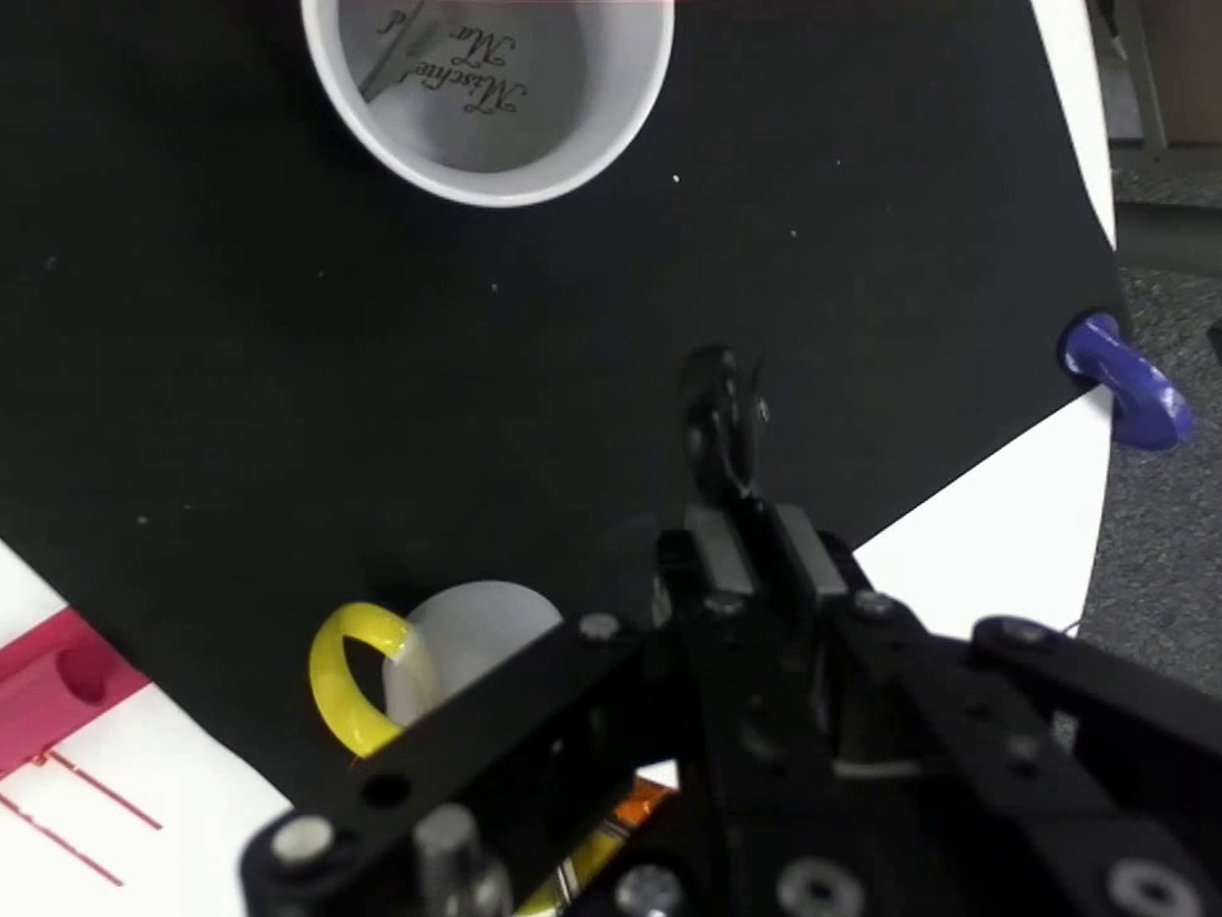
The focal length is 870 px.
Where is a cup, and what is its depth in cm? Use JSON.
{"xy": [507, 112], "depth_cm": 30.1}
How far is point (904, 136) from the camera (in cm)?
34.8
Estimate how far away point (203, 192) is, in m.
0.291
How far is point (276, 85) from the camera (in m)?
0.287
